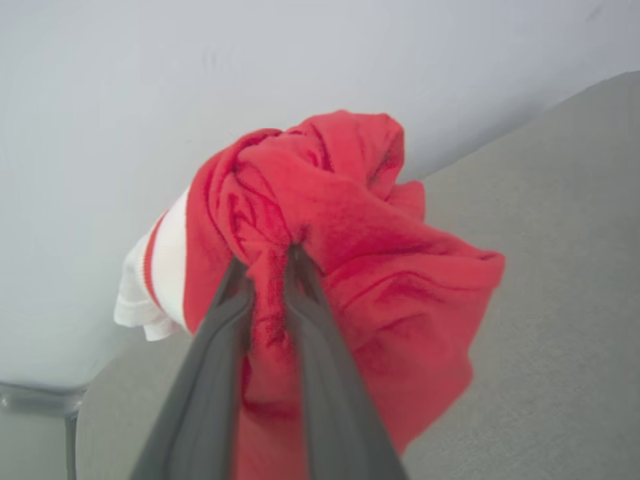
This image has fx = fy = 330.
- What's the camera depth reading for the point at (269, 99), in centimetres? Number only.
= 43.0
- When you look at this picture and think about how far things are from the camera, which would you say is nearer, the point at (20, 289) or the point at (194, 115)?
= point at (194, 115)
- Give the depth of the point at (416, 22) relative to the camera. In centimetres, please. Number only.
= 43.5
